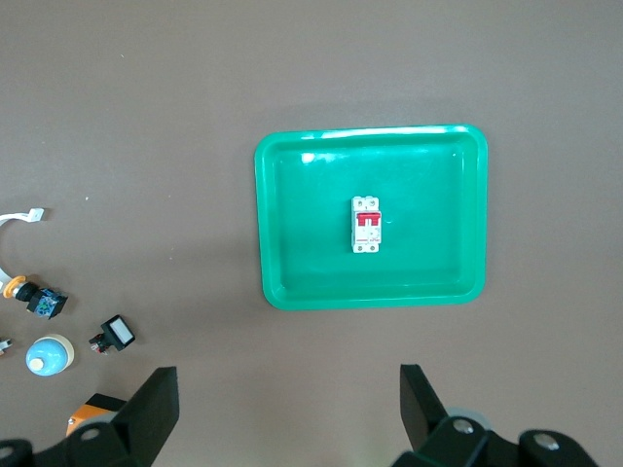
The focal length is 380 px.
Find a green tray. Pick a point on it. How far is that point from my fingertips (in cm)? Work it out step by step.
Where the fingertips would meet: pixel (288, 372), depth ~ 16.4 cm
Green tray: pixel (424, 172), depth ~ 56.2 cm
Ahead = object depth - fingertip depth = 56.2 - 16.4 = 39.8 cm
Right of the fingertips ~ 17.7 cm
Down from the fingertips ~ -15.3 cm
Distance = sqrt(ahead**2 + right**2 + down**2) = sqrt(39.8**2 + 17.7**2 + (-15.3)**2) = 46.2 cm
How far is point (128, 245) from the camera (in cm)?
58.9
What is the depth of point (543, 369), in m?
0.603
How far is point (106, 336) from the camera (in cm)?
58.8
